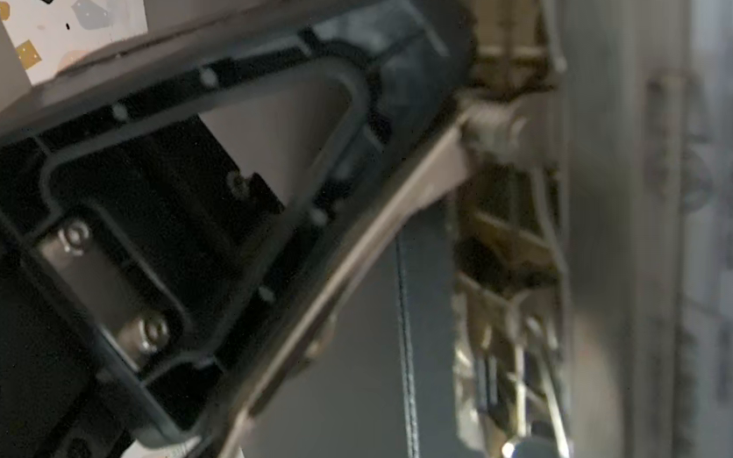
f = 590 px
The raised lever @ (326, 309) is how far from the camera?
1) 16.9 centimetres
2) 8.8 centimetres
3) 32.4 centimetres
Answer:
2
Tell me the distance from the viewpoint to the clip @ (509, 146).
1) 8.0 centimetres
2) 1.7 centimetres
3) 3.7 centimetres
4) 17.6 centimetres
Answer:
1
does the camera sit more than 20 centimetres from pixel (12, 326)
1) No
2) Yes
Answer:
1
